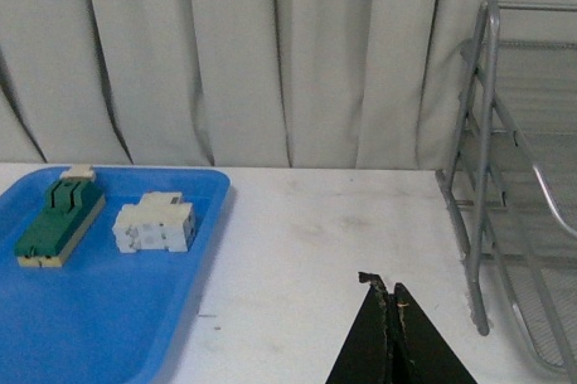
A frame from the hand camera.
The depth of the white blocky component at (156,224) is 54.0 centimetres.
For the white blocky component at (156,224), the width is 8.3 centimetres.
